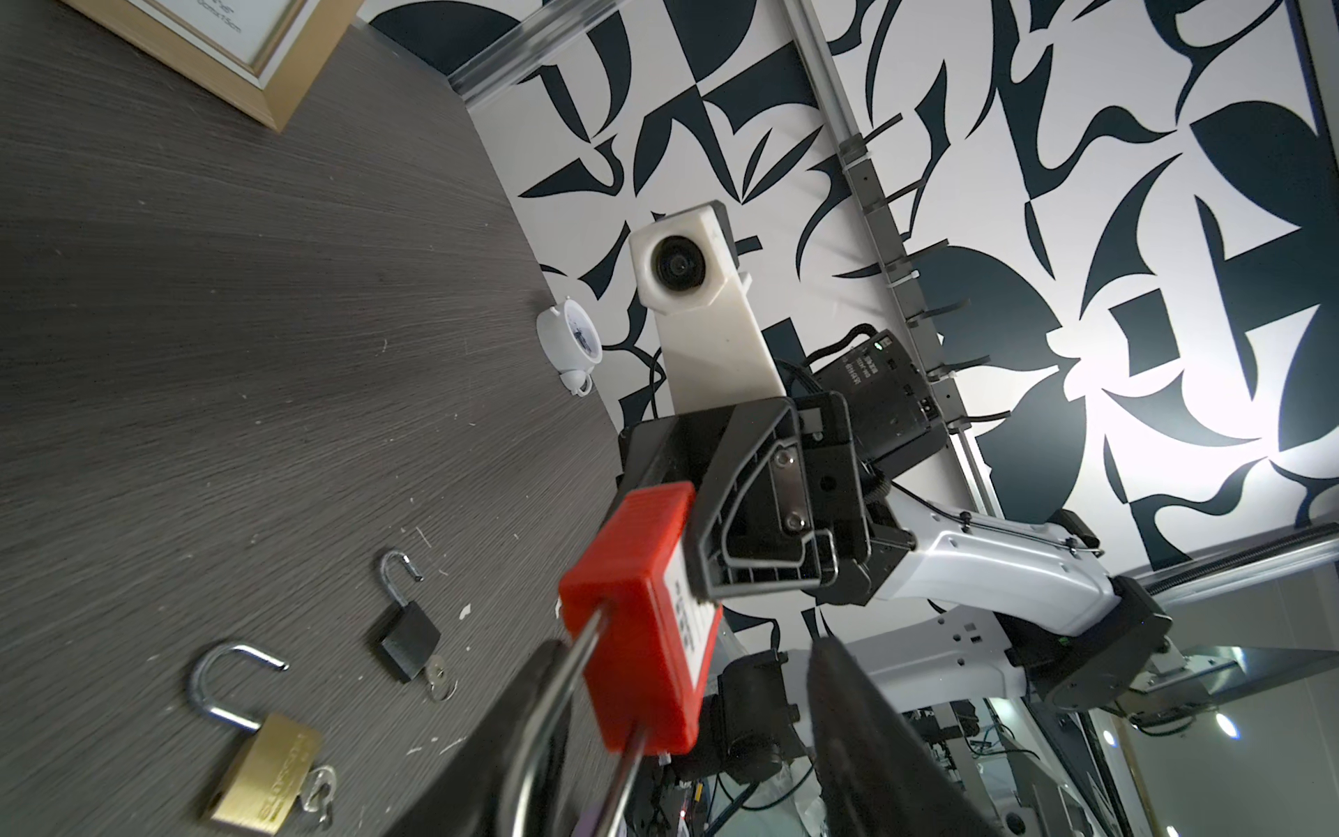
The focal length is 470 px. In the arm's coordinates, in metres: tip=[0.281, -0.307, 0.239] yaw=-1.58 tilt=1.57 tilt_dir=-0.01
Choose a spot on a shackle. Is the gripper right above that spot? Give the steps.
Shackle: pixel (584, 652)
Going straight down, the gripper lands at: (680, 671)
Offset right in the picture ≈ -0.022 m
Offset up in the picture ≈ -0.008 m, after correcting for the viewing angle (in raw pixels, the point is above the landing spot)
Picture right, in the arm's axes = (cos(yaw), sin(yaw)) = (cos(-1.58), sin(-1.58)) = (-0.009, -1.000)
Picture up, in the arm's axes = (-sin(yaw), cos(yaw)) = (1.000, -0.009)
Move = offset right · picture right + offset up · picture up = -0.022 · (-0.009, -1.000) + (-0.008) · (1.000, -0.009) = (-0.008, 0.022) m
Goal = tip + move = (0.281, -0.307) + (-0.008, 0.022) = (0.273, -0.285) m
Distance to move = √((-0.008)² + 0.022²) = 0.023 m
Lined up (within 0.02 m)? 0.023 ≥ 0.02, so no
